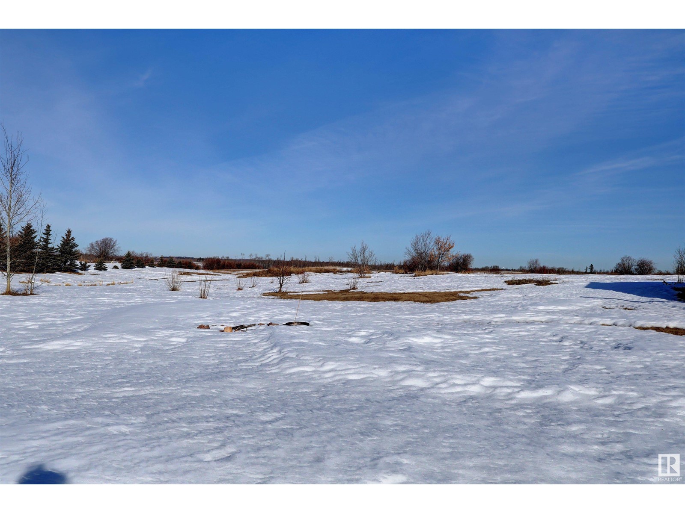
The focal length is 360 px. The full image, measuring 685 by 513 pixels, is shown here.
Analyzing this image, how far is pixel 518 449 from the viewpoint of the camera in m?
2.32

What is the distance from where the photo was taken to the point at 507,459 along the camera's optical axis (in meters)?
2.19

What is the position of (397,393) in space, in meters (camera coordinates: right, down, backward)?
(0.52, 1.29, -3.44)

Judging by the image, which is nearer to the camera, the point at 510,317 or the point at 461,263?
the point at 510,317

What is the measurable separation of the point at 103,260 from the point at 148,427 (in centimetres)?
3576

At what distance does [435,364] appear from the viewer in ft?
14.4

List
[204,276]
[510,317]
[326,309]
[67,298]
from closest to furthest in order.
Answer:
[510,317] → [326,309] → [67,298] → [204,276]

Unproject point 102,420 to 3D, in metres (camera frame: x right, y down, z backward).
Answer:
(-1.70, 1.17, -2.58)

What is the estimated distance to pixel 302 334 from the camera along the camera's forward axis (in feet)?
19.9

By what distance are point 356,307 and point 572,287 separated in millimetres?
7656

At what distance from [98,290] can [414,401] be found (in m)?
16.7

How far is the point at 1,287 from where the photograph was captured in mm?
14406

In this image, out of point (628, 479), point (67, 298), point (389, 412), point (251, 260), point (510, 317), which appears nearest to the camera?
point (628, 479)

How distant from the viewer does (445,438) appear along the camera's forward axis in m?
2.46

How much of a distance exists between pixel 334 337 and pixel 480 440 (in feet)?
12.2

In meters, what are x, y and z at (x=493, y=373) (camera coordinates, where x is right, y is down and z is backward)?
(1.68, 1.30, -4.03)

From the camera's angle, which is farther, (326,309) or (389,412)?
(326,309)

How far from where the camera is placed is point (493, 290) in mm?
13820

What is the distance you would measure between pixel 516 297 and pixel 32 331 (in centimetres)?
1174

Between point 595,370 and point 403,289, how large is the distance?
11.5 meters

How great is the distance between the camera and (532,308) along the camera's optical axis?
29.5ft

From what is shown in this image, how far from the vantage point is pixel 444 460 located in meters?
2.15

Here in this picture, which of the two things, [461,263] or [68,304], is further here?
[461,263]
